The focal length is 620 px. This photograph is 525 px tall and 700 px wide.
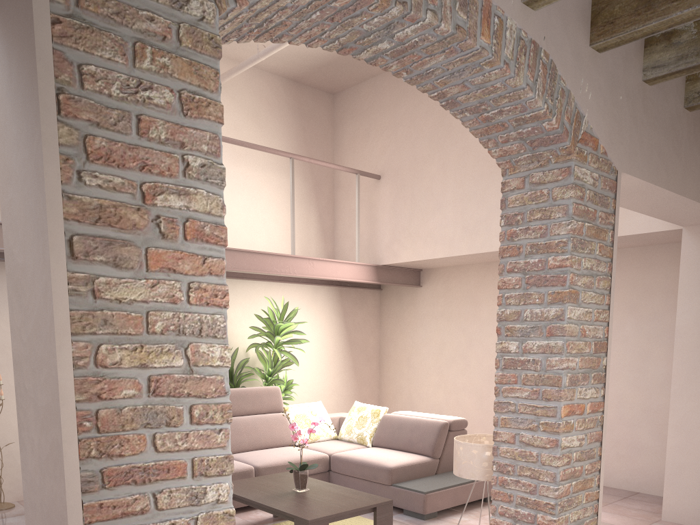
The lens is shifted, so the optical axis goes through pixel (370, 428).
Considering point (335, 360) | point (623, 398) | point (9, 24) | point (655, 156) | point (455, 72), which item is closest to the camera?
point (9, 24)

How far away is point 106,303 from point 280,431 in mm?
4426

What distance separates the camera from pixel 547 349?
2.97 m

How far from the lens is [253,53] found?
6267 millimetres

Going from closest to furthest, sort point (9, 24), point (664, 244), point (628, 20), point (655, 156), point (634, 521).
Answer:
point (9, 24)
point (628, 20)
point (655, 156)
point (634, 521)
point (664, 244)

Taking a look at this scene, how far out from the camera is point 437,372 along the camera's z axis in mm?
7448

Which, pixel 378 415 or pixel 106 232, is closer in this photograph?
pixel 106 232

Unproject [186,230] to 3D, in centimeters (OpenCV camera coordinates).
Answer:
(-47, -51, 158)

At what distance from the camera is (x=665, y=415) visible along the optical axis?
18.2 feet

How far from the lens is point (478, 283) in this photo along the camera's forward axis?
22.6 feet

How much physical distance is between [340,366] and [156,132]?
6204 mm

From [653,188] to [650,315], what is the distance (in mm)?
2353

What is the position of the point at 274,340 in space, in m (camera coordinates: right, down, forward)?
(-0.97, -0.88, 6.23)

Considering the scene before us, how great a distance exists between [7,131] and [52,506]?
93 cm

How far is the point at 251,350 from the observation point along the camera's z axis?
268 inches

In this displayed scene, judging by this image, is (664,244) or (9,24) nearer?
(9,24)

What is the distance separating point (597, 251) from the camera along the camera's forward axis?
3.01 metres

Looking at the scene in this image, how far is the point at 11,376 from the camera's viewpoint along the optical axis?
525 centimetres

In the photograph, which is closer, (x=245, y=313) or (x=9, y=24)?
(x=9, y=24)

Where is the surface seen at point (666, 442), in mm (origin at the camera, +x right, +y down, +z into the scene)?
(2645, 130, 5553)

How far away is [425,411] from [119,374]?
6.27m

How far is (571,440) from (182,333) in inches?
81.4

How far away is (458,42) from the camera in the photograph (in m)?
2.25
